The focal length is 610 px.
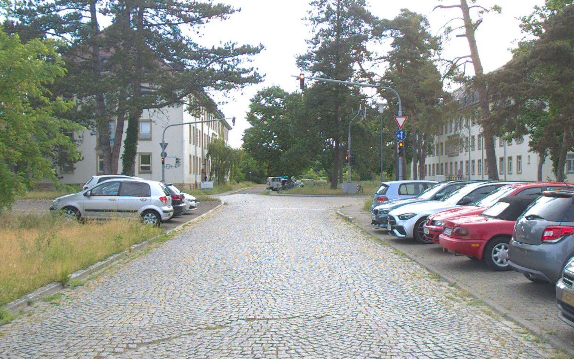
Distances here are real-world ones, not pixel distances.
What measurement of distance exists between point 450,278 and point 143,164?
61584 millimetres

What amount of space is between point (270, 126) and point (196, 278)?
2612 inches

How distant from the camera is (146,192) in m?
19.7

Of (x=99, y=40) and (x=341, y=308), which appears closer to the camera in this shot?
(x=341, y=308)

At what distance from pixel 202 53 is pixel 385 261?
32.3 meters

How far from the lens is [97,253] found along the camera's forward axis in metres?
11.6

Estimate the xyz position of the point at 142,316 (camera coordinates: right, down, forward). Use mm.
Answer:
(-1625, 1471, 6986)

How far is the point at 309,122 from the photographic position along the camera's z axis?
6161cm

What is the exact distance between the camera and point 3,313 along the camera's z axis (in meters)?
7.38

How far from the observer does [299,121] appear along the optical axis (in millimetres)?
63324

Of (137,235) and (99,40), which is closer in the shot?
(137,235)

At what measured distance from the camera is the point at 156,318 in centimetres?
688

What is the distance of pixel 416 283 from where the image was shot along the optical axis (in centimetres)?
926

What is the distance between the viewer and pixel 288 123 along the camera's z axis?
74.4 meters

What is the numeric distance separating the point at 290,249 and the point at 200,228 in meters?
7.17

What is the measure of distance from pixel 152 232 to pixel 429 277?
8980 millimetres

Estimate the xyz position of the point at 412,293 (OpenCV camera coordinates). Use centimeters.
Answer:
(173, 149, 840)

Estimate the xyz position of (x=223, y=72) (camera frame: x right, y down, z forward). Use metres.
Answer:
(-3.92, -6.35, 38.22)

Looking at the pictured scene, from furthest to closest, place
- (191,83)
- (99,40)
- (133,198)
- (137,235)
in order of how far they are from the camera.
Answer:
(191,83) → (99,40) → (133,198) → (137,235)

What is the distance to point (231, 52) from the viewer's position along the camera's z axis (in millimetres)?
41018

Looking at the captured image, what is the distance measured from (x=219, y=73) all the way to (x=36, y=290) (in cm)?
3060

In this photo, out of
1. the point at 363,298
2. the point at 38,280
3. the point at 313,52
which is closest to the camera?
the point at 363,298

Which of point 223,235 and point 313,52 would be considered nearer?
point 223,235
